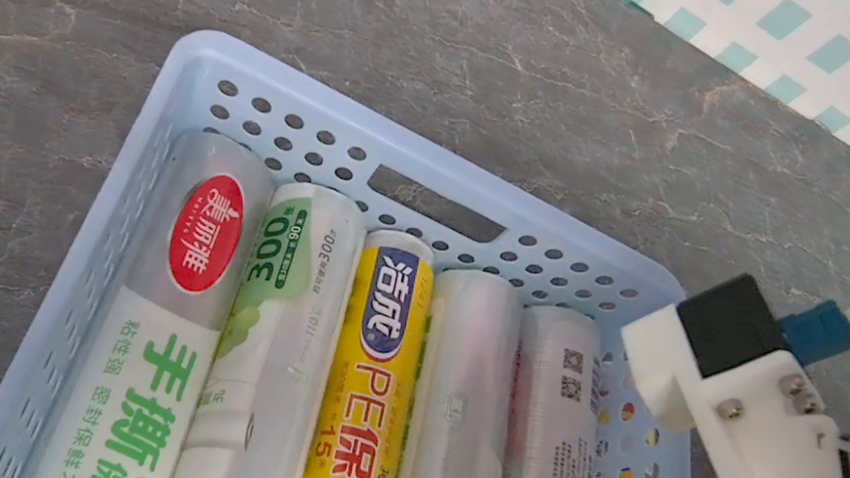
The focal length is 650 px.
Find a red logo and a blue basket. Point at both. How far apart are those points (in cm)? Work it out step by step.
Red logo: pixel (206, 236), depth ≈ 26.2 cm
Blue basket: pixel (226, 90), depth ≈ 26.8 cm
Offset across the image ≈ 5.7 cm
Depth offset = 26.8 - 26.2 = 0.6 cm
Straight-line distance = sqrt(offset across the image^2 + depth offset^2) = sqrt(5.7^2 + 0.6^2) = 5.7 cm
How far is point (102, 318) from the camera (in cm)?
24.1
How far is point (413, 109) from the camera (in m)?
0.40
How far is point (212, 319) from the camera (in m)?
0.26
